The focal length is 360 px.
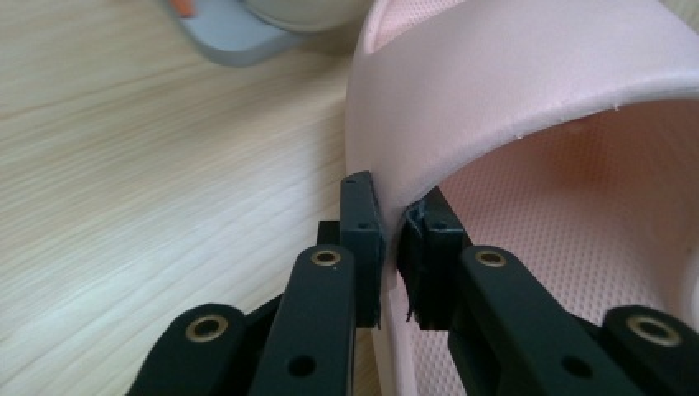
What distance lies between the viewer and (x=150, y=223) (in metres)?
0.16

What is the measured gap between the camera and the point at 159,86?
18.0 cm

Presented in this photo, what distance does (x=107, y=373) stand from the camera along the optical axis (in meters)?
0.14

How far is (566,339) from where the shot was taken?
0.172 ft

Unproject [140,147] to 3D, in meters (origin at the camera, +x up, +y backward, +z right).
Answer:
(0.024, -0.168, -0.098)

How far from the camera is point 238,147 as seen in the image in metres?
0.18

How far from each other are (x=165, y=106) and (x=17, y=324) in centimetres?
10.8

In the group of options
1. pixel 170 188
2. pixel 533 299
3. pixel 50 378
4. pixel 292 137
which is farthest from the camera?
pixel 292 137

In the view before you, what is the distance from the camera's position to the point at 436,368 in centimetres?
12.3

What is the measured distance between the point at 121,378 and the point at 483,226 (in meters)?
0.17

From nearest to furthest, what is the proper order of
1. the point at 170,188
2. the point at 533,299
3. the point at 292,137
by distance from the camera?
the point at 533,299
the point at 170,188
the point at 292,137

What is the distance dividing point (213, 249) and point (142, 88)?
0.09 meters

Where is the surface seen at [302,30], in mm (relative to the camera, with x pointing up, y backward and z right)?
(90, -192, -25)

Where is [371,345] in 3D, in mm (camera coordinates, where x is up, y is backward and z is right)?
(-67, -162, 10)

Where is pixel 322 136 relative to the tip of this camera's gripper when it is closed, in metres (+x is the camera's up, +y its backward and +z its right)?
(0.035, -0.081, -0.025)

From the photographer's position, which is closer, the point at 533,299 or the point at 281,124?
the point at 533,299

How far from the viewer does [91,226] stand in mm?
151

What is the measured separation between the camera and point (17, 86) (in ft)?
0.54

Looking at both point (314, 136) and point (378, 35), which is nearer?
point (378, 35)

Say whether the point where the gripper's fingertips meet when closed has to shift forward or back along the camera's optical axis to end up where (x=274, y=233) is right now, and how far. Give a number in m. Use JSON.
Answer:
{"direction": "forward", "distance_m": 0.057}

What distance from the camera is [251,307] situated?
0.510 feet

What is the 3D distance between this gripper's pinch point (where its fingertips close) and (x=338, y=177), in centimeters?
7.8

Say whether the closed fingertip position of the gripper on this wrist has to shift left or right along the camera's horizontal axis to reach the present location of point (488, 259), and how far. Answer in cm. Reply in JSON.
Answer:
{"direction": "right", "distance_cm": 1.9}

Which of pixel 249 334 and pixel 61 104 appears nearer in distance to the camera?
pixel 249 334

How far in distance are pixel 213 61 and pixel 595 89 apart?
0.587 ft

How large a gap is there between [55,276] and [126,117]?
0.08 metres

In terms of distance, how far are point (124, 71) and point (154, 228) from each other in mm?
84
